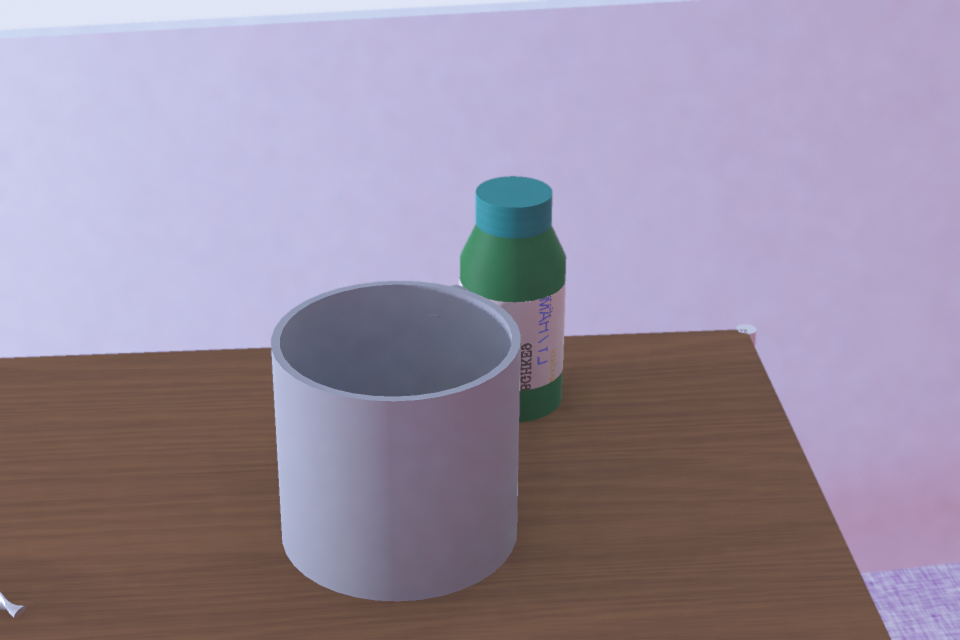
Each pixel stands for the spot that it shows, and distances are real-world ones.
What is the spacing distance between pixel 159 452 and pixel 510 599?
0.540ft

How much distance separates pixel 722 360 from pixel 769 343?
0.795m

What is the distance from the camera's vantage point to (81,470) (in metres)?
0.680

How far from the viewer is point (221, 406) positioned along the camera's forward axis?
723 mm

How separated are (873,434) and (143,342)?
66.1 centimetres

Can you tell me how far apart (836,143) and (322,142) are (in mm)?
425

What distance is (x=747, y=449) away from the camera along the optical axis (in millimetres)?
696

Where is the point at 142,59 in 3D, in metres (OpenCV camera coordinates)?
(-0.251, -0.194, 1.316)

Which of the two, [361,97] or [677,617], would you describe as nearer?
[677,617]

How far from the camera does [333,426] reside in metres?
0.581

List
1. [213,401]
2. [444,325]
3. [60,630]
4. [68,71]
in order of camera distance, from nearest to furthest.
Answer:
1. [60,630]
2. [444,325]
3. [213,401]
4. [68,71]

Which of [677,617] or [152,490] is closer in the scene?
[677,617]

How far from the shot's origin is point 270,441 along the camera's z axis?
0.699m

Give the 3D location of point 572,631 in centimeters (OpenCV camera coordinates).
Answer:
(3.1, 10.5, 59.5)

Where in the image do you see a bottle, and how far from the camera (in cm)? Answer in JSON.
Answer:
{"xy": [522, 280], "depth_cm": 68.3}

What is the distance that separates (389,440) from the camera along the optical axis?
578mm

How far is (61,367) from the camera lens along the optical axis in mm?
750

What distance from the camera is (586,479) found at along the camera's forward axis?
26.64 inches
